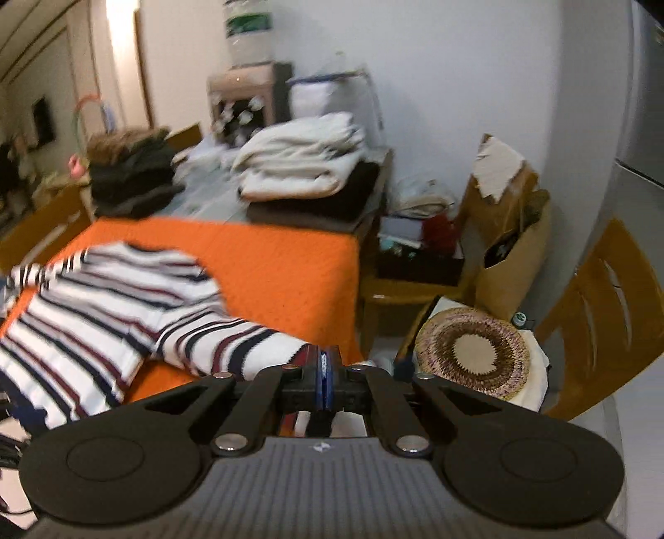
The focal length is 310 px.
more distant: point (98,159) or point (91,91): point (91,91)
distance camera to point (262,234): 65.5 centimetres
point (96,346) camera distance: 41.2 centimetres
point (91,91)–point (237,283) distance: 338.8 centimetres
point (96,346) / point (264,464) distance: 53.0 centimetres
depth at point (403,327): 126.3 centimetres
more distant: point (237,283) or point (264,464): point (237,283)
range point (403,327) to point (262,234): 82.3 centimetres
